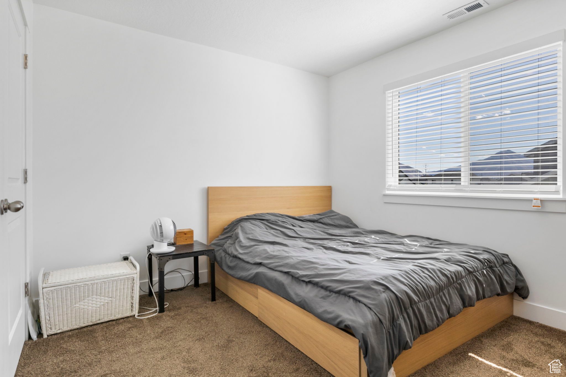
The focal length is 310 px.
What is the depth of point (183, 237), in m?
2.895
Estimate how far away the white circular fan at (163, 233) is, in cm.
257.2
